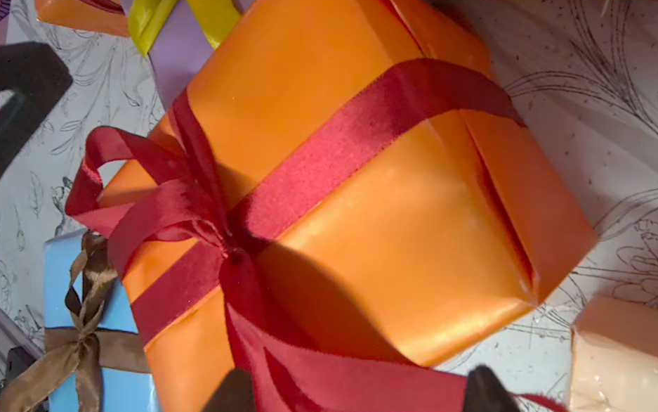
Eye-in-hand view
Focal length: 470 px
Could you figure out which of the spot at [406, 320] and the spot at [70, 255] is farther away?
The spot at [70, 255].
